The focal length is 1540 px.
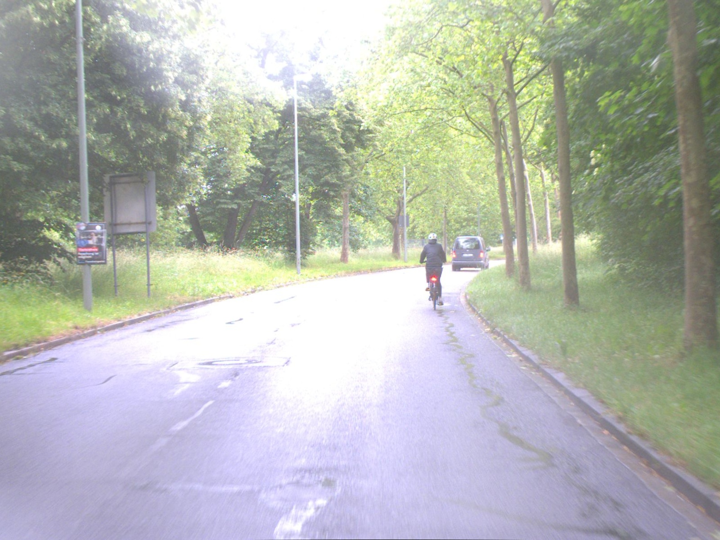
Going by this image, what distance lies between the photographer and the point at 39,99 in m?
36.3

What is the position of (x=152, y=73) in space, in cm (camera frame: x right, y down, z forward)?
(-505, -476, 3757)

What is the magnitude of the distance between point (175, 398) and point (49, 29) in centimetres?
2142

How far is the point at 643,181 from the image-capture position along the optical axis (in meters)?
24.1

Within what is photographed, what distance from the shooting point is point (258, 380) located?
17553 millimetres

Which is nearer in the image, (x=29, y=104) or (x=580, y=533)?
(x=580, y=533)

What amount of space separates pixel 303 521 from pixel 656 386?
19.8ft

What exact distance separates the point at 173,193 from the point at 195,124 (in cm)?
214

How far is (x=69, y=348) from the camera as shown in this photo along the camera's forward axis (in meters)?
24.6

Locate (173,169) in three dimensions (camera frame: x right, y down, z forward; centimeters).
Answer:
(-490, -263, 4060)

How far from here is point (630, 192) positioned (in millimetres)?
27145

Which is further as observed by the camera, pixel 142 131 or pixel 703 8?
pixel 142 131

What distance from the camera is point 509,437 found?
12.4 m

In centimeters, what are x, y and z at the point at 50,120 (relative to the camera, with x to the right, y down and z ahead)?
(-723, -346, 3613)

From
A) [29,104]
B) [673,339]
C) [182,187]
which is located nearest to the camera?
[673,339]

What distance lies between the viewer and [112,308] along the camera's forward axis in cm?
3359

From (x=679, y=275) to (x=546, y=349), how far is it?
31.6 ft

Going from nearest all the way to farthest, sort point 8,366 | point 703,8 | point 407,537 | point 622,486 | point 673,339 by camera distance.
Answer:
1. point 407,537
2. point 622,486
3. point 703,8
4. point 673,339
5. point 8,366

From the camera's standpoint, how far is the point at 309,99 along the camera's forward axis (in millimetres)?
75037

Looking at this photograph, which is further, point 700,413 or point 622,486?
point 700,413

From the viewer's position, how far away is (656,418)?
1164 cm

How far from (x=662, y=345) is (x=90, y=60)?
68.3ft

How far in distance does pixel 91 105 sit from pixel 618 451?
26.7 m
